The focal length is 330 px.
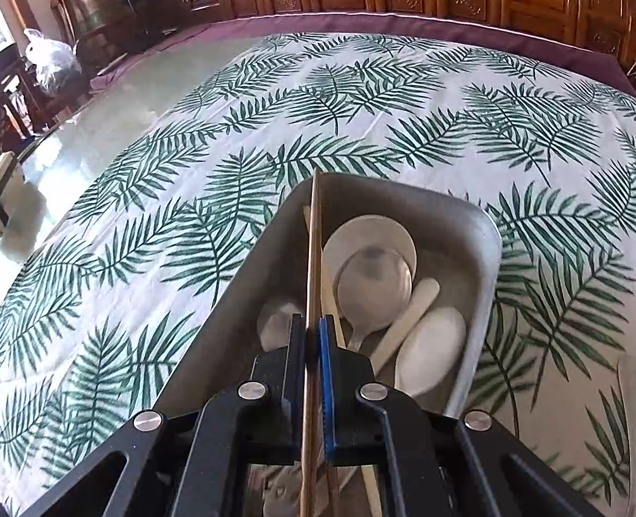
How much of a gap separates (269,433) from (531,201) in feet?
0.842

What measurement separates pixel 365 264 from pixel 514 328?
103 millimetres

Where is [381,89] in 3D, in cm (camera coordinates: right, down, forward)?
(7.6, -19.8, 35.3)

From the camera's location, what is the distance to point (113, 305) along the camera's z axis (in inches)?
9.23

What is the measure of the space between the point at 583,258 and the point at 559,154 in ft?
0.411

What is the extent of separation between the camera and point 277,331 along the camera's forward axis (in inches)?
6.93

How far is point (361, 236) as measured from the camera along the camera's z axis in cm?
19.1

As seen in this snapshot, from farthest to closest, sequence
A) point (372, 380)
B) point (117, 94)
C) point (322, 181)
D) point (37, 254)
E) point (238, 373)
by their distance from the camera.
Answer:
point (117, 94)
point (37, 254)
point (322, 181)
point (238, 373)
point (372, 380)

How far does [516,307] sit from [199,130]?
37.4cm

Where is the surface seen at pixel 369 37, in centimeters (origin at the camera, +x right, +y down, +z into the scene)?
(8.7, -36.6, 46.3)

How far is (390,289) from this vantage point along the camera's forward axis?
18.3 centimetres

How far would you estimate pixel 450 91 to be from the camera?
333 mm

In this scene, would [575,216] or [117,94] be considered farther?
[117,94]

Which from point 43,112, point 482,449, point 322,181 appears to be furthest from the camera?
point 43,112

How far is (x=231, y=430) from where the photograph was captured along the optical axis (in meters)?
0.067

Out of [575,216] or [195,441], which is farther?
[575,216]

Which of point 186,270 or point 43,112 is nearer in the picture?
point 186,270

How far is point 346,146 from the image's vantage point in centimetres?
29.8

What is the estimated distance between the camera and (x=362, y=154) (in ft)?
0.940

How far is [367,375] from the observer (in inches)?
3.61

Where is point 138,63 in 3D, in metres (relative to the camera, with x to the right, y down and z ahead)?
(-0.473, -0.510, 0.675)

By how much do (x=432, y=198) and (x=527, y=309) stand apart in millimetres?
97

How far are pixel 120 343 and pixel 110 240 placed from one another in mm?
119
